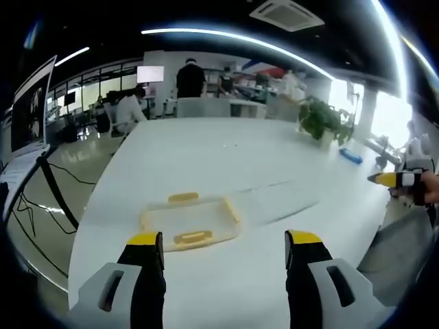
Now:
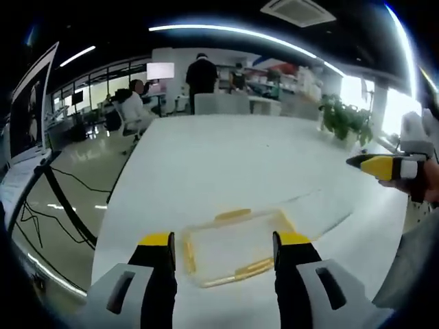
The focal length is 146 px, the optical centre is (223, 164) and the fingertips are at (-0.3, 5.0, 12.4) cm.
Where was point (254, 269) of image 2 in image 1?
[190, 240]
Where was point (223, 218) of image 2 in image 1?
[174, 200]
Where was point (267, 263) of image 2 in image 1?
[201, 236]
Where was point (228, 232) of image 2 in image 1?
[178, 212]
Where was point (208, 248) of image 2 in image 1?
[159, 223]
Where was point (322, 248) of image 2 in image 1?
[275, 232]
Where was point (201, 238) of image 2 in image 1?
[155, 215]
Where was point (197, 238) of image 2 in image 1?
[151, 215]
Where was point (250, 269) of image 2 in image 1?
[185, 239]
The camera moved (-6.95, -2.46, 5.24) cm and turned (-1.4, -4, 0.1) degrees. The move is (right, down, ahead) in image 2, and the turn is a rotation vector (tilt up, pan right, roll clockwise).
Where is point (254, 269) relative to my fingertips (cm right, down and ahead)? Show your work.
Match in image 1: (190, 240)
Lens distortion: too large to triangulate
Estimated depth ≈ 14.8 cm
Right of the camera ≈ 3.9 cm
Down from the camera ≈ 13.5 cm
From the fingertips = (right, down, depth) - fingertips = (3.9, 13.5, 14.8) - (-0.3, 5.0, 12.4) = (4.2, 8.5, 2.4) cm
Would closing now pinch that exact spot? no
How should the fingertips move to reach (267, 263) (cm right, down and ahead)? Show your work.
Match in image 1: (201, 236)
Lens distortion: too large to triangulate
Estimated depth ≈ 15.2 cm
Right of the camera ≈ 5.7 cm
Down from the camera ≈ 13.0 cm
From the fingertips = (right, down, depth) - fingertips = (5.7, 13.0, 15.2) - (-0.3, 5.0, 12.4) = (6.0, 8.0, 2.8) cm
Would closing now pinch that exact spot? no
